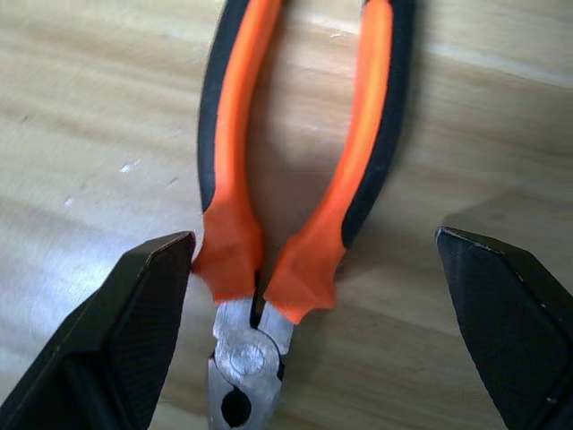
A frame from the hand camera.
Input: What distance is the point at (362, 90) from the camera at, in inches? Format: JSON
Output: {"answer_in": 3.6}
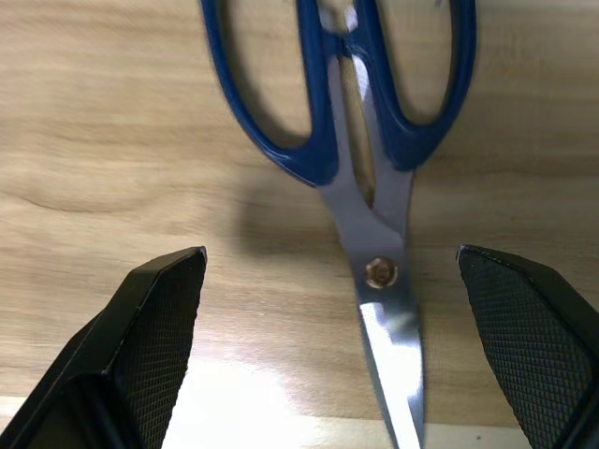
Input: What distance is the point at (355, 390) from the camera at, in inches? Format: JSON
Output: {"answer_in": 4.8}
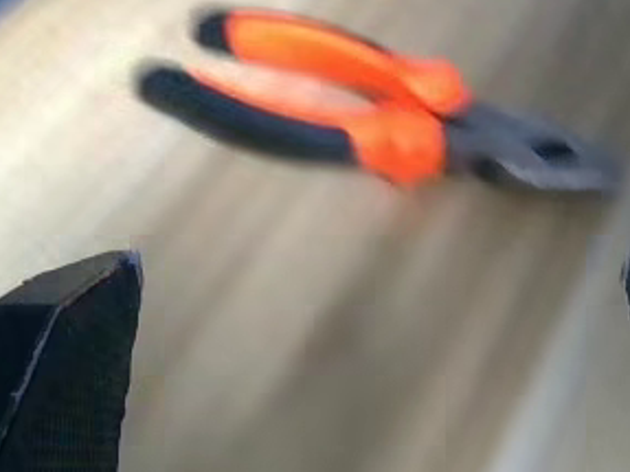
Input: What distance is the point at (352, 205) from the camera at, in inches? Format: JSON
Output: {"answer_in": 10.5}
